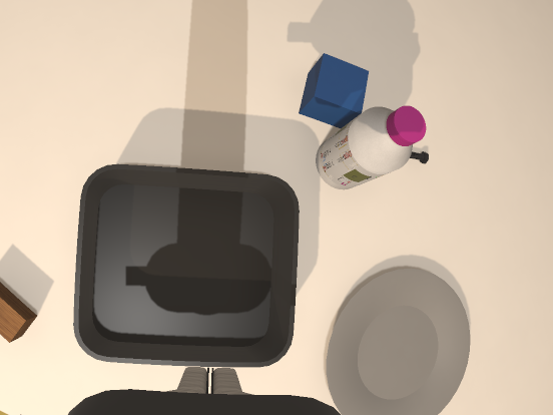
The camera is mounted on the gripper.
What is the up/down distance the TCP must travel in the tool frame to align with the bolt? Spell it out.
=> Up: twelve centimetres
Need to know: does aligning with the block near (334,91) require a leftward move of the jaws?
=> No
Guess how far the block near (334,91) is from the lens. Spell it out.
=> Thirty-nine centimetres
In the gripper frame, where vertically is the bottle compared with the gripper's line of pointing? Spell it out.
=> Up: twelve centimetres
Along the gripper frame's vertical axis, how far is the block near (334,91) from where the gripper points? Spell it out.
=> Up: seventeen centimetres
